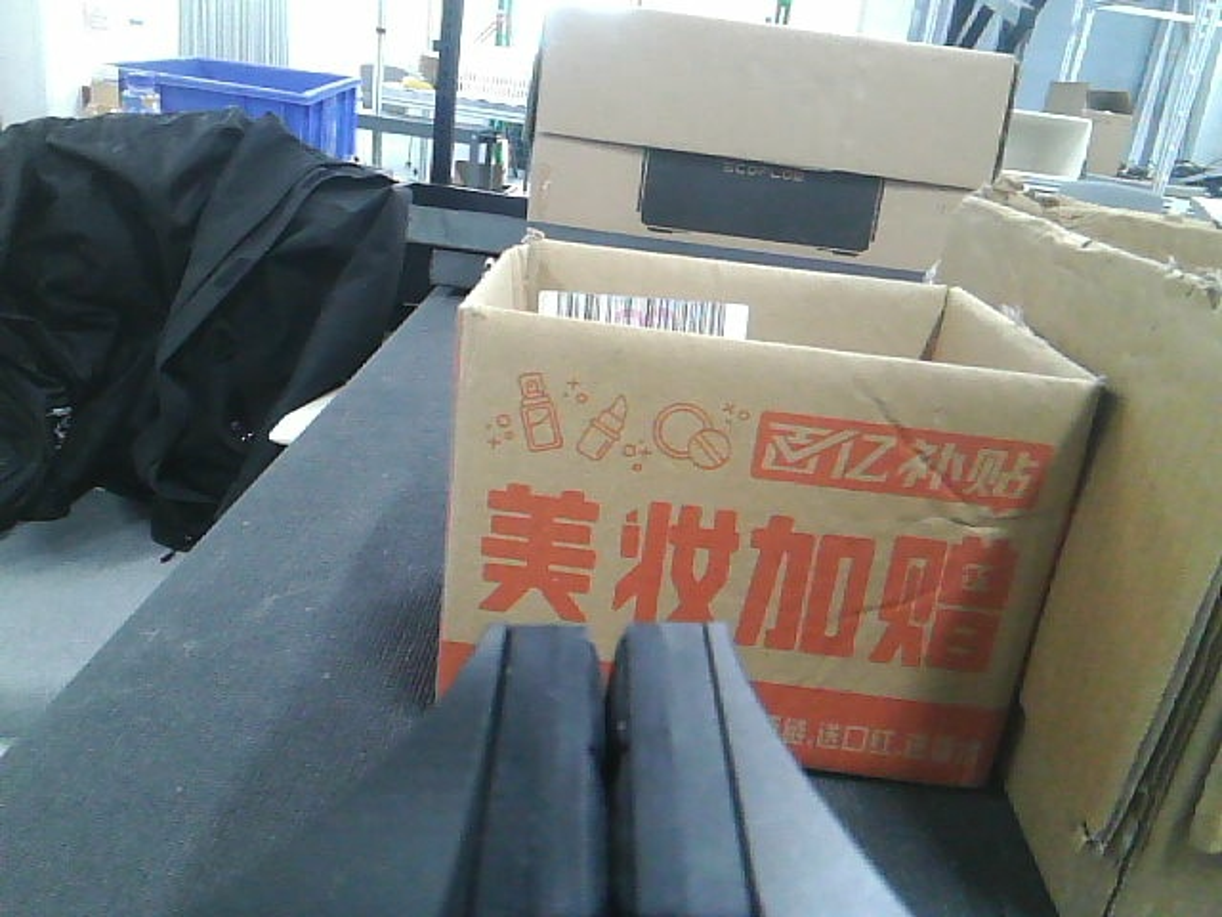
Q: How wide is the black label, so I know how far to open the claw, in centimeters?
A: 7.2
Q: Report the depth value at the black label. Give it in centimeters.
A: 92.6
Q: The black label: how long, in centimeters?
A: 23.0
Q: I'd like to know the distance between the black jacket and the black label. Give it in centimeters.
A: 65.1
